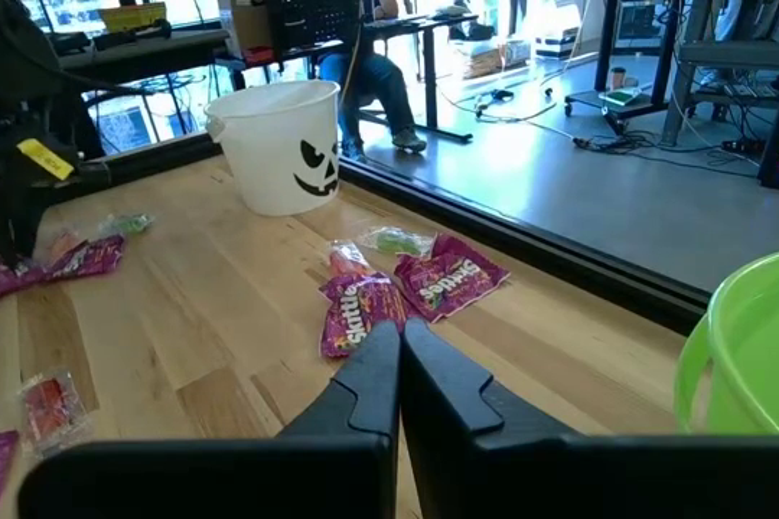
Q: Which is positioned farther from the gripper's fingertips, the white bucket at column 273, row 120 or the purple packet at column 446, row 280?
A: the white bucket
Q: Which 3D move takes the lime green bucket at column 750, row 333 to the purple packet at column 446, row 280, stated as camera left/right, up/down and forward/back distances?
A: left: 7.0 cm, up: 1.1 cm and forward: 19.7 cm
